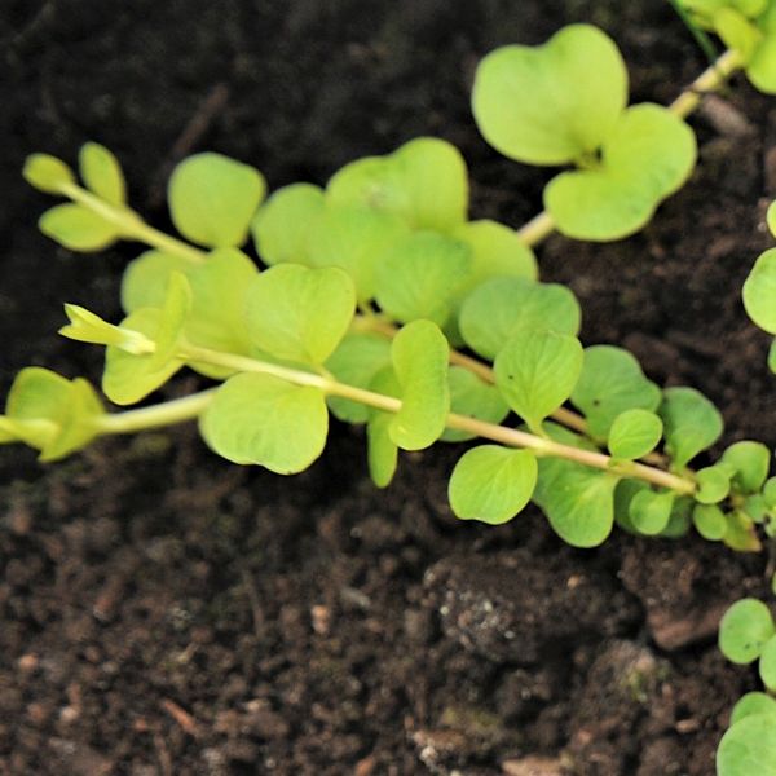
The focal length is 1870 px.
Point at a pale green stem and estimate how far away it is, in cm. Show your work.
Pixel: (452, 419)
Endpoints: (184, 349), (692, 485)
Size in pixels = sqrt((692 - 184)**2 + (485 - 349)**2) = 526 px
Physical size ~ 6.1 cm
Depth = focal length * physical size / size in pixels = 1870 * 6.1 / 526 = 21.7 cm
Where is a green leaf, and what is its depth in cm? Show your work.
Pixel: (551, 96)
Endpoints: (477, 126), (624, 66)
Size in pixels = sqrt((624 - 477)**2 + (126 - 66)**2) = 159 px
Physical size ~ 2.1 cm
Depth = focal length * physical size / size in pixels = 1870 * 2.1 / 159 = 24.7 cm
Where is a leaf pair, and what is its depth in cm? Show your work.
Pixel: (583, 131)
Endpoints: (495, 51), (658, 203)
Size in pixels = sqrt((658 - 495)**2 + (203 - 51)**2) = 223 px
Physical size ~ 2.9 cm
Depth = focal length * physical size / size in pixels = 1870 * 2.9 / 223 = 24.3 cm
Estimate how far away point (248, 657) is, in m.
0.24
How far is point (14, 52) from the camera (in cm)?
26.6
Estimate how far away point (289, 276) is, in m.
0.21
